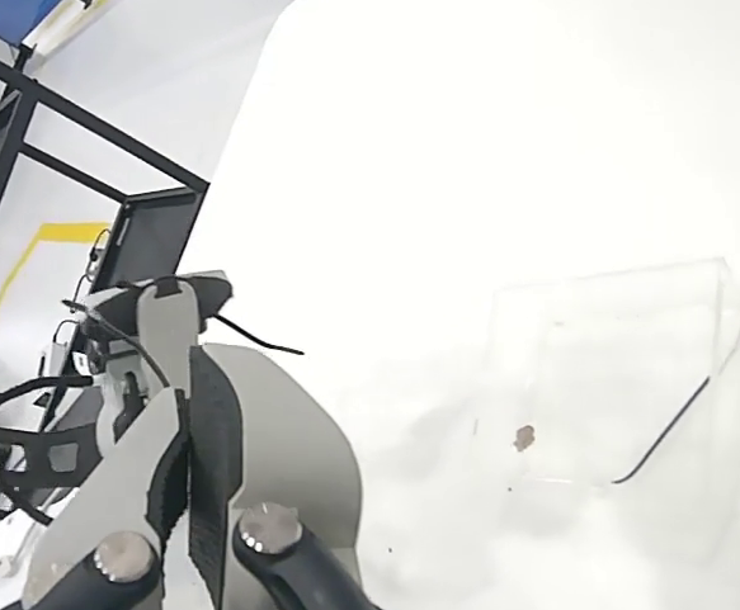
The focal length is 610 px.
A string stretched from pixel (x=721, y=47) to pixel (x=324, y=208) would measure 10.6 in.
Between pixel (x=36, y=179) and pixel (x=721, y=47), the object deeper in the scene is pixel (x=36, y=179).
In this image, the depth of pixel (x=324, y=208) is roughly 19.9 in.
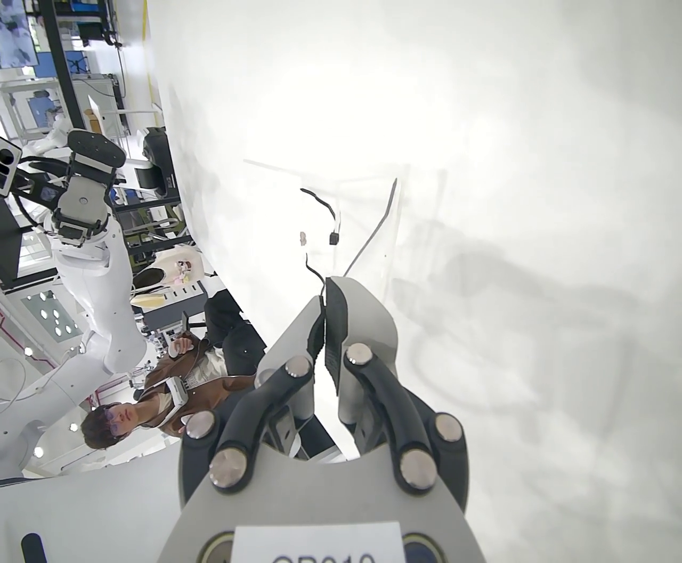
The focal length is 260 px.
A string stretched from pixel (x=106, y=62) to pixel (x=315, y=335) would measure 213.8 in.
Between pixel (x=489, y=200) and pixel (x=544, y=516), the object deeper in the scene is pixel (x=544, y=516).
In this image, the depth of pixel (x=106, y=62) is roughly 126.0 in.
